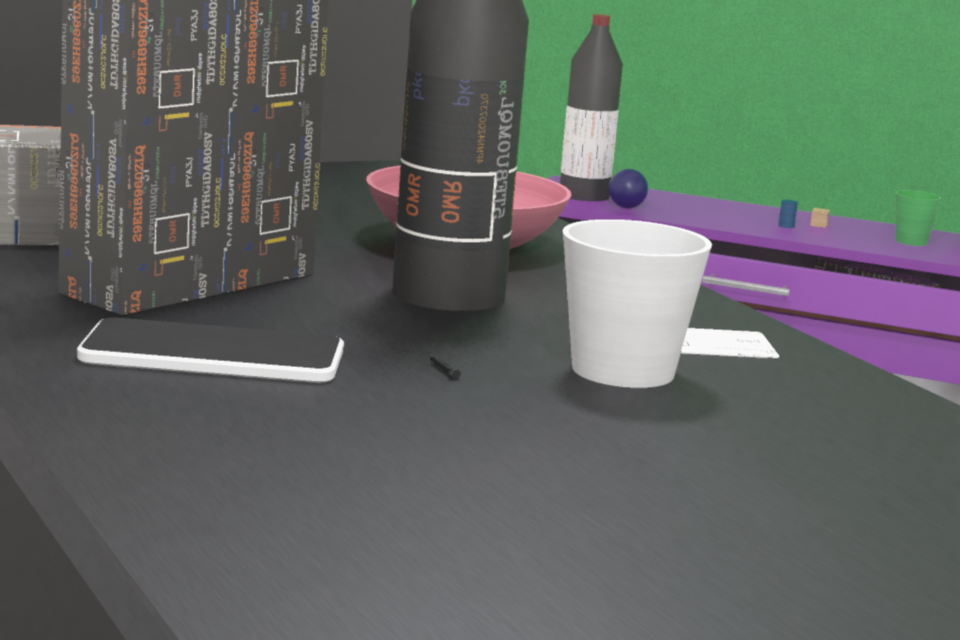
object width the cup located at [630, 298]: 7.2 centimetres
